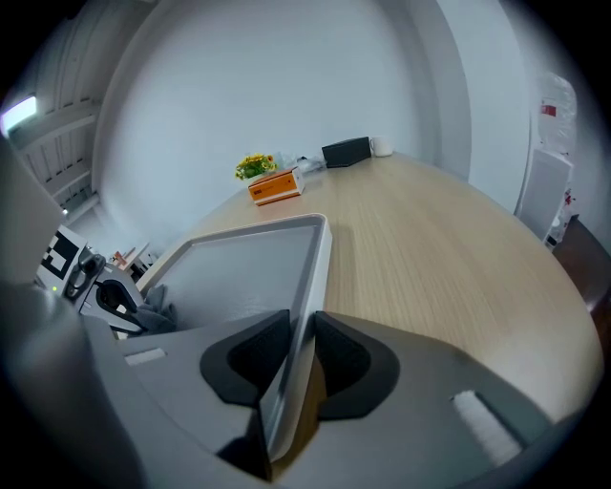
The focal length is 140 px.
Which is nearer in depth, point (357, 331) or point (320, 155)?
It looks like point (357, 331) is nearer.

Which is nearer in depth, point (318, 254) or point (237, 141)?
It looks like point (318, 254) is nearer.

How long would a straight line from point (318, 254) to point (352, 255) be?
About 5.1 cm apart.

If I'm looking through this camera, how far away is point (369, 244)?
Depth: 17.0 cm.

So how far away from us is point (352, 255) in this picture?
16.6 cm.

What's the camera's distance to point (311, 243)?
Approximately 17.4 cm.

